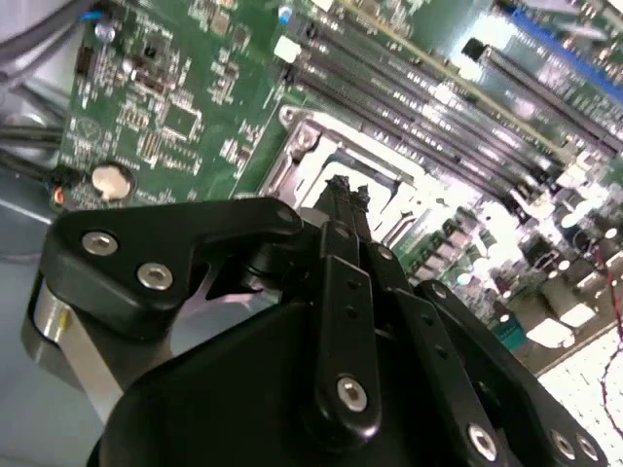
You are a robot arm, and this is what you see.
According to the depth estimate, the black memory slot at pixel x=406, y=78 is 0.173 meters from the camera.
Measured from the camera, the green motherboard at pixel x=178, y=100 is 0.185 meters away.
